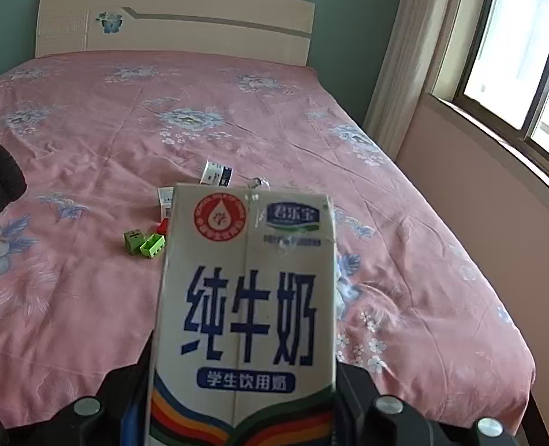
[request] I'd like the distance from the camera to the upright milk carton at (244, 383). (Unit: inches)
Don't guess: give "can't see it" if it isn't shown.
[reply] Approximately 3.2 in.
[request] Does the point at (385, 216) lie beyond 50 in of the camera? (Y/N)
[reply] N
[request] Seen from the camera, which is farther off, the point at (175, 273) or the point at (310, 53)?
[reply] The point at (310, 53), by depth.
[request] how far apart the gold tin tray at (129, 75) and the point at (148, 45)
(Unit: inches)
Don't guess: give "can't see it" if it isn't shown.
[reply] can't see it
